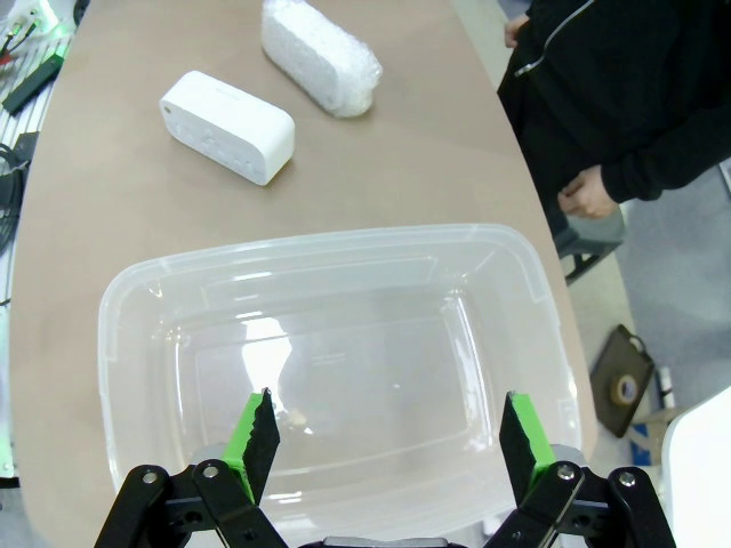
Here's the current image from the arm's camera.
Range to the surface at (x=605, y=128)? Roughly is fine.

523 millimetres

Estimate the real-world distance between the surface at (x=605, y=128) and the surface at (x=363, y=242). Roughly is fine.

472 millimetres

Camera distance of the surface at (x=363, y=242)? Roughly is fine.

298 millimetres

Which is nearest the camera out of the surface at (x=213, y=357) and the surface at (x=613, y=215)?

the surface at (x=213, y=357)

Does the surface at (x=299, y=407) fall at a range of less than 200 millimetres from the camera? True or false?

false

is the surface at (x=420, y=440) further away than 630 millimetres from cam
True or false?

false

